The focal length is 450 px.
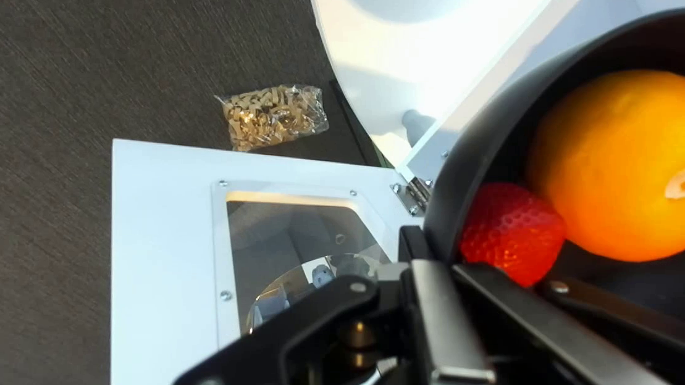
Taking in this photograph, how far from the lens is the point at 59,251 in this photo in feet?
4.391

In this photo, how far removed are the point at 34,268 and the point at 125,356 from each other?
1.405 m

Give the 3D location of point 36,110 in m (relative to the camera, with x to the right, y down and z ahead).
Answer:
(-0.722, -0.193, 1.069)

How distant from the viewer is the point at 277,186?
0.354 metres

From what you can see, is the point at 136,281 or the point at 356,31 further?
the point at 356,31

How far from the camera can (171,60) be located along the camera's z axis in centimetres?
110.5

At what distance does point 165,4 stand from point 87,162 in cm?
47.3

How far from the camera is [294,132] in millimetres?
1255

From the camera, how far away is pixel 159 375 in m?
0.204

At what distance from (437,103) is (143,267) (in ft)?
1.132

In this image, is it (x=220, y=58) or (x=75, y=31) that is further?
(x=220, y=58)

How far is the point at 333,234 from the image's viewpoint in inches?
13.45

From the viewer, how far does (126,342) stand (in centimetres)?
21.2

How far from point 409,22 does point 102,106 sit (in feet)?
3.140

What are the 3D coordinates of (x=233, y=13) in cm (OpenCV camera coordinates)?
(-26.0, -43.0, 108.5)

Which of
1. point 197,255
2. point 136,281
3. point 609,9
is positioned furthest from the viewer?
point 609,9

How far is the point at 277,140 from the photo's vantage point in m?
1.253

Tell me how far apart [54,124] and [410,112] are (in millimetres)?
994

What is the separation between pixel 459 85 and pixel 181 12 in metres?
0.811

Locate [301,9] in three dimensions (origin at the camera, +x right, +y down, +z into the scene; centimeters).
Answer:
(-10.2, -46.0, 113.7)

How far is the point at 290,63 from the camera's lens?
3.991 feet

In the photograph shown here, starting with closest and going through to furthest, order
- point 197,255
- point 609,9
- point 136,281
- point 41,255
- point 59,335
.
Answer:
1. point 136,281
2. point 197,255
3. point 609,9
4. point 41,255
5. point 59,335

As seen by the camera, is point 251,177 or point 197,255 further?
point 251,177
